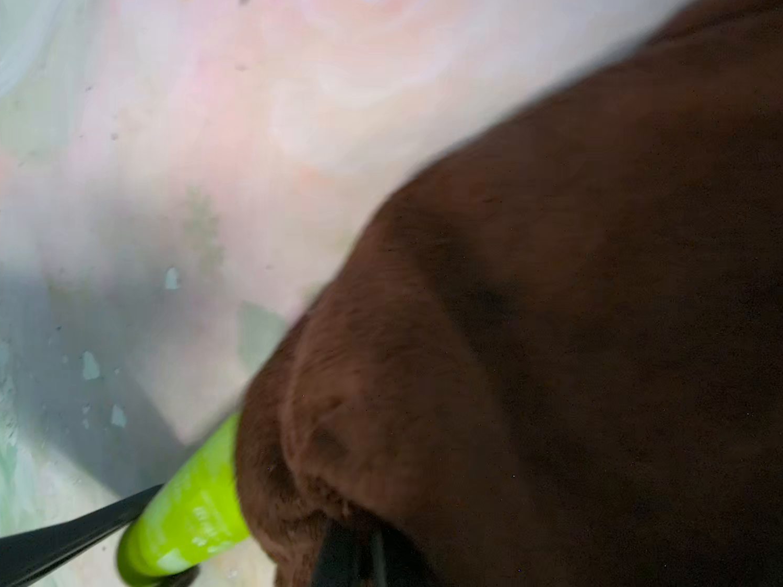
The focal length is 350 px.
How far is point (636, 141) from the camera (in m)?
0.071
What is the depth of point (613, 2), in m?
0.074
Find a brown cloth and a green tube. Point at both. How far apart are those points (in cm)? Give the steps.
Brown cloth: at (558, 383), depth ≈ 7.9 cm
Green tube: at (190, 525), depth ≈ 12.7 cm
Difference in the image plane ≈ 12.2 cm
Depth difference = 12.7 − 7.9 = 4.8 cm
Straight-line distance = √(difference in the image plane² + depth difference²) = √(12.2² + 4.8²) = 13.1 cm
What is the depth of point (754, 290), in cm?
6.4
